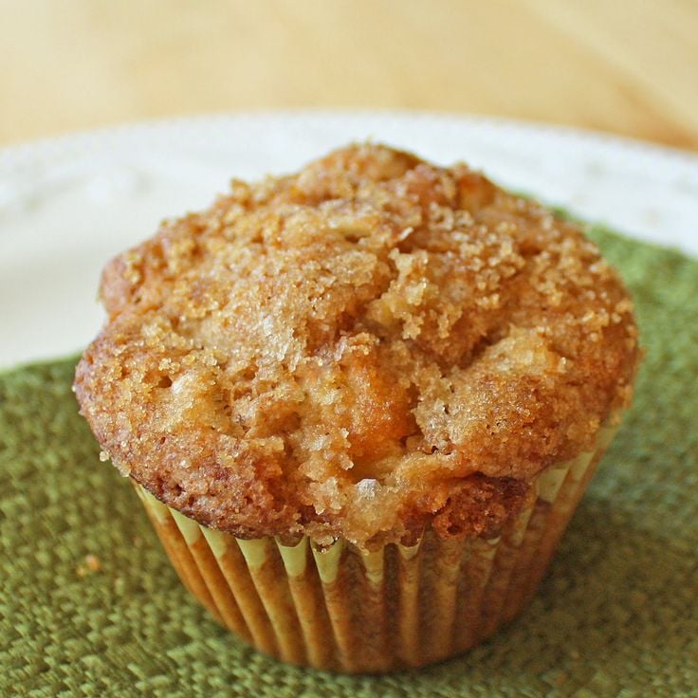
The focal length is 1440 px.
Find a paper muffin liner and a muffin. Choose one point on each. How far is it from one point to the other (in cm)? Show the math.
Paper muffin liner: at (375, 586), depth ~ 20.6 cm
Muffin: at (359, 401), depth ~ 19.5 cm
Difference in the image plane ~ 2.7 cm
Depth difference = 20.6 - 19.5 = 1.1 cm
Straight-line distance = sqrt(difference in the image plane**2 + depth difference**2) = sqrt(2.7**2 + 1.1**2) = 2.9 cm
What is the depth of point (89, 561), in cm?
23.3
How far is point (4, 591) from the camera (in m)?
0.223
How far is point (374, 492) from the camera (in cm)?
19.0
